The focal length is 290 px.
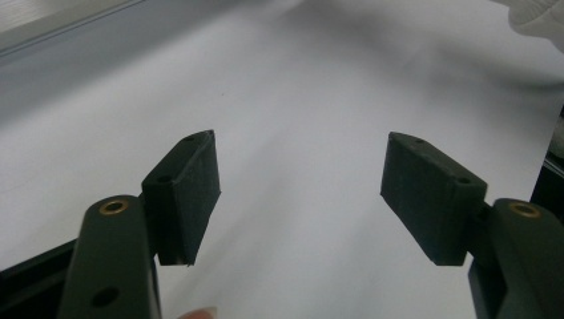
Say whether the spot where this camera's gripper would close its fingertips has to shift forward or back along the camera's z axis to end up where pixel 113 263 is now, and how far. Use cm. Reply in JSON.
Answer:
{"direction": "back", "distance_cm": 5.3}

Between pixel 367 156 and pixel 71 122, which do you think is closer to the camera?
pixel 71 122

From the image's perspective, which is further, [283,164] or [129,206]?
[283,164]

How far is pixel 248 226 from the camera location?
15.5 cm

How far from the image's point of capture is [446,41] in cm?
28.1

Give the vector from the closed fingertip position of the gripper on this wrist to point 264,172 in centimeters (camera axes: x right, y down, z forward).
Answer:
(-1.6, 1.2, 6.5)

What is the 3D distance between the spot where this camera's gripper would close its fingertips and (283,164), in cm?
7.1

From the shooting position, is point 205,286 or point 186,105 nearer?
point 205,286

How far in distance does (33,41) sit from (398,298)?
26.1cm

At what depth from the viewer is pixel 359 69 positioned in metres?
0.234

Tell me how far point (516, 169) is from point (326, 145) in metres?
0.155

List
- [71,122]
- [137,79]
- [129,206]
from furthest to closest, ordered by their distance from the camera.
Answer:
1. [137,79]
2. [71,122]
3. [129,206]

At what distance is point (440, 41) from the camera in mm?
279

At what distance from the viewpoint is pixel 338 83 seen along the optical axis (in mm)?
221

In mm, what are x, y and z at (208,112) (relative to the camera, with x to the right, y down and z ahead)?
(-47, -30, 184)

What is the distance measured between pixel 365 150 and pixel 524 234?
13.8cm

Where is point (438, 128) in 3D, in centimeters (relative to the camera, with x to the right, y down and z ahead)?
(12.1, -2.4, 22.3)

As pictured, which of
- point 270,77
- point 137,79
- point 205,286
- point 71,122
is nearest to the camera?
point 205,286

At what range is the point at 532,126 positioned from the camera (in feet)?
0.822

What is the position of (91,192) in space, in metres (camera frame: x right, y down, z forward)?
(-0.097, 0.016, 0.146)

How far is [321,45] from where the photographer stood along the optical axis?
0.776ft

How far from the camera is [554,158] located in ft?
0.776

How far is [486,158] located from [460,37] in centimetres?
14.5

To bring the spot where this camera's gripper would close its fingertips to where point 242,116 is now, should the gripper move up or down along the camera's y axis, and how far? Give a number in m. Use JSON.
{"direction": "up", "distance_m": 0.024}

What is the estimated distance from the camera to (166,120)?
175 millimetres

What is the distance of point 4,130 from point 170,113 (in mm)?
83

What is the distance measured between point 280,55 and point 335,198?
4.69 inches
